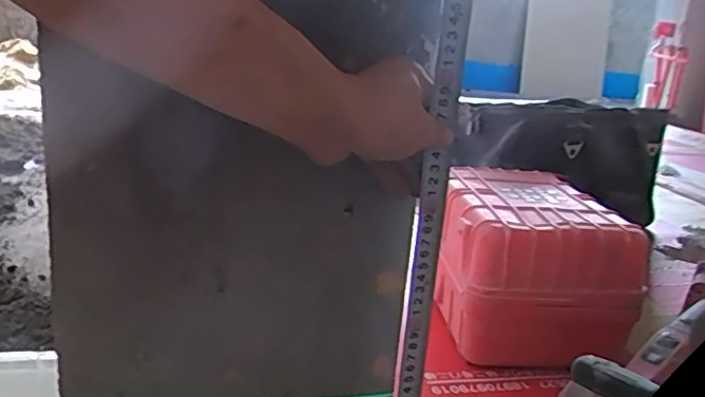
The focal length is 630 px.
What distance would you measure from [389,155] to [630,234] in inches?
19.97

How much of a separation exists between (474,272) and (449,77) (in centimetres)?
39.6

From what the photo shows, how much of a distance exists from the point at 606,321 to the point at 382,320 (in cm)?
41.4

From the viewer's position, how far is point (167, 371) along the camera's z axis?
1.671 ft

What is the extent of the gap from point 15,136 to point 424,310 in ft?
7.167

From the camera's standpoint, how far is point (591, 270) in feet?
2.621

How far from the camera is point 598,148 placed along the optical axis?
127.7 cm

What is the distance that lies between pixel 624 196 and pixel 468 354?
66.0 cm

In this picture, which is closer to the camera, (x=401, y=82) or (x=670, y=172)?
(x=401, y=82)

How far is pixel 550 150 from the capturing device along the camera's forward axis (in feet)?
4.146

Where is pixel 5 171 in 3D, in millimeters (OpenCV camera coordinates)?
(-1046, -81, 1899)

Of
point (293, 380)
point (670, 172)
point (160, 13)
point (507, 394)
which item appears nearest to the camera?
point (160, 13)

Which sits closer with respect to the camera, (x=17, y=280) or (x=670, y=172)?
(x=17, y=280)

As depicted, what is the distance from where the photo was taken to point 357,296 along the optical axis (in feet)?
1.732

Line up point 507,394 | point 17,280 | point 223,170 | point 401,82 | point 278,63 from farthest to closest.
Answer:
1. point 17,280
2. point 507,394
3. point 223,170
4. point 401,82
5. point 278,63

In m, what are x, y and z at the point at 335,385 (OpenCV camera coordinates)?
(-0.015, 0.162, 0.543)

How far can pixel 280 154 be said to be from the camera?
47.6cm

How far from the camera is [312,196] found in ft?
1.622

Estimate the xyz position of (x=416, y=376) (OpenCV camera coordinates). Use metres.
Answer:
(0.054, 0.150, 0.530)

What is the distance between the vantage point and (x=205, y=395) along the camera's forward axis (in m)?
0.519

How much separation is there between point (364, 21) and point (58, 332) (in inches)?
13.36

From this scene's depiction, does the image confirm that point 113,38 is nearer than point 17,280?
Yes

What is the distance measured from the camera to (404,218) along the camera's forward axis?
19.92 inches
